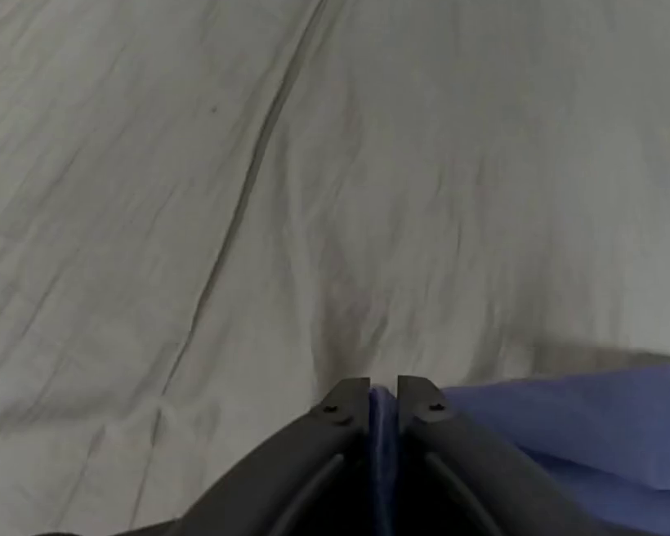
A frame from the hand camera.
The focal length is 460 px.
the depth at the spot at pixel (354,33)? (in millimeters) approximately 258 millimeters
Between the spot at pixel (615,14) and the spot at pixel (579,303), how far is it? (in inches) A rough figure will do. approximately 9 inches
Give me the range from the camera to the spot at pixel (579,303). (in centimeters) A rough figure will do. approximately 20 centimeters
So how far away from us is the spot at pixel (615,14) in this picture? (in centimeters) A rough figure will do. approximately 26 centimeters
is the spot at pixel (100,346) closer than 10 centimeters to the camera no
